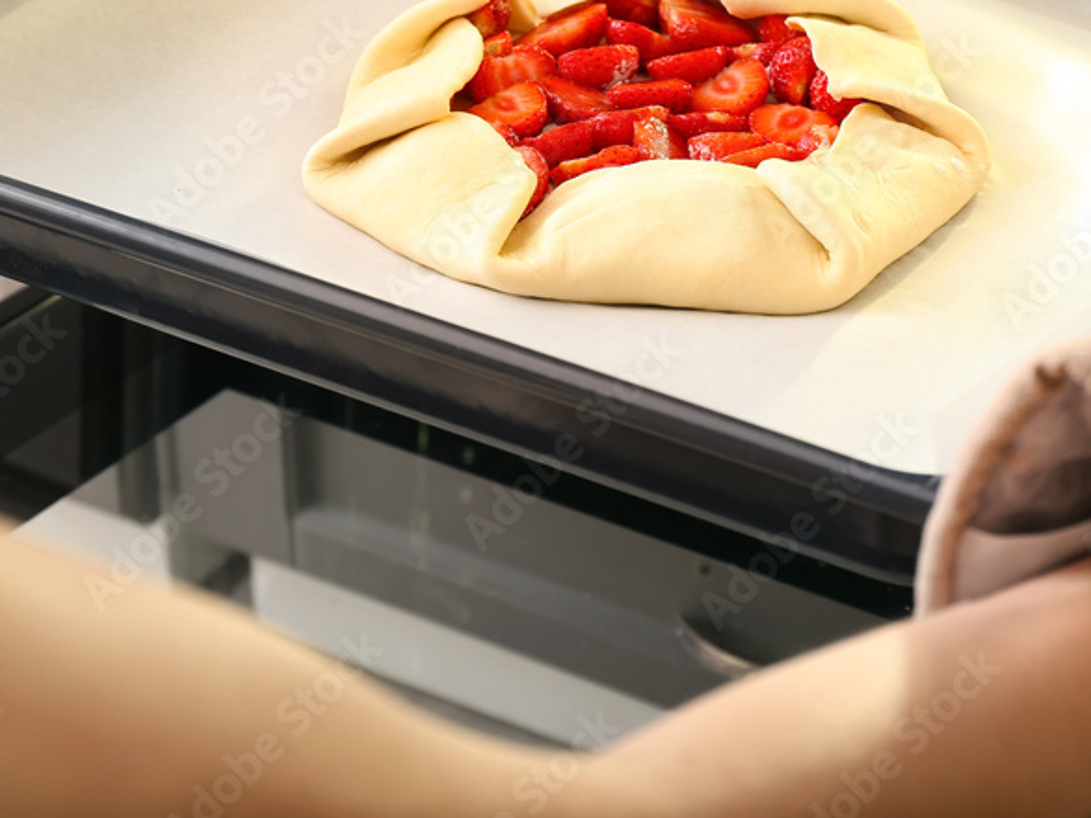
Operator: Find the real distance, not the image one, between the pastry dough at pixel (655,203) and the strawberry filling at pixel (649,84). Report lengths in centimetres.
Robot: ~8.2 cm
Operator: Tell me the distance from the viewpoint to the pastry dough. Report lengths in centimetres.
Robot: ~80.1 cm
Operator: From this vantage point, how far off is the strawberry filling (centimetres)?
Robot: ~87.4 cm
